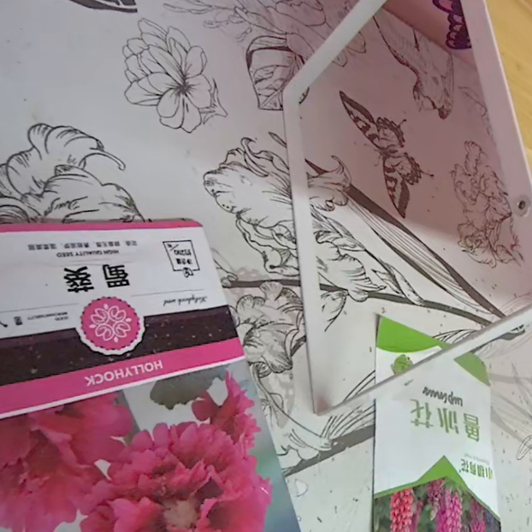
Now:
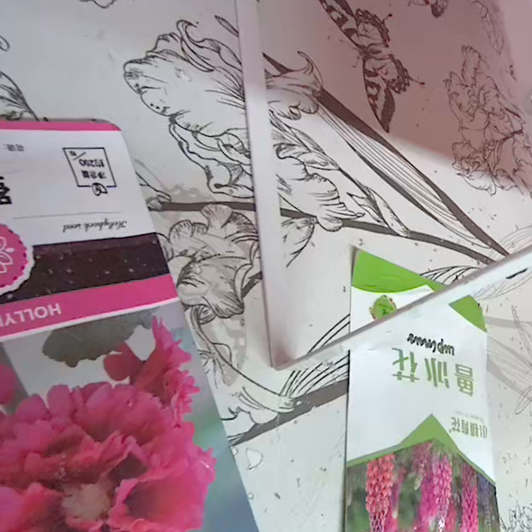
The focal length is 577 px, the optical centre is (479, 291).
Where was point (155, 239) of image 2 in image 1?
[227, 310]
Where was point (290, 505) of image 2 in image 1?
[329, 528]
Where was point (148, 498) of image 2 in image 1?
[224, 514]
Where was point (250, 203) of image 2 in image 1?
[296, 280]
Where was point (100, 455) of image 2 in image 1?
[189, 479]
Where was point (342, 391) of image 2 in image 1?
[370, 434]
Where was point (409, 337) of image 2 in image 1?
[424, 390]
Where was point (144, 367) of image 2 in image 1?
[220, 411]
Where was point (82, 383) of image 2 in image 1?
[177, 422]
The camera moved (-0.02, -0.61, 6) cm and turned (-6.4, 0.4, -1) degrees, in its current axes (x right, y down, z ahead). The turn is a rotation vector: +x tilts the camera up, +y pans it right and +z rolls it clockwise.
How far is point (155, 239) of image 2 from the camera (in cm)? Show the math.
Match in image 1: (227, 310)
Lens distortion: small
With the camera's turn undone = (227, 310) rotated by (6.4, -0.4, 1) degrees = (222, 241)
Shift in x = 222 − 155 = 67 px
Pixels from centre = 222 − 479 = -257 px
Depth = (focal length × move right − pixels from centre × move ahead) ÷ shift = (577 × (-0.02) − (-257) × 6) ÷ 67 = (-11.54 − (-1542)) ÷ 67 = 1530.46 ÷ 67 = 22.8 cm
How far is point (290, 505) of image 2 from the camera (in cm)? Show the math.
Match in image 1: (329, 528)
Lens distortion: small, but non-square pixels can throw off triangulation
Depth ≈ 24.0 cm
